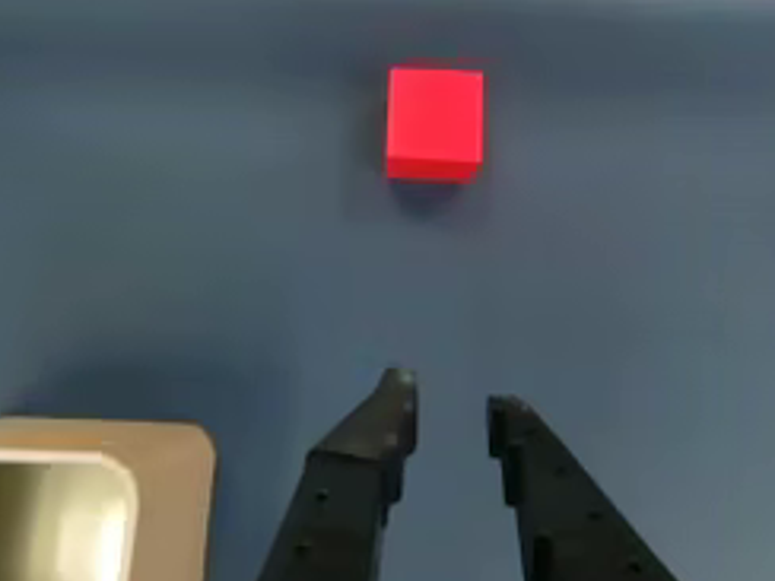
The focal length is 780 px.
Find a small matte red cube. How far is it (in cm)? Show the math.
Position in the image: (433, 103)
Edges: (436, 68), (436, 179)
Size in the image = 179 - 68 = 111 px
True size ~ 3.6 cm
Distance from the camera = focal length * true size / size in the image = 780 * 3.6 / 111 = 25.3 cm
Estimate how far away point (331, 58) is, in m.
0.27
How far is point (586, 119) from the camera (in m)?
0.28
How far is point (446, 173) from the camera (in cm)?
25.9
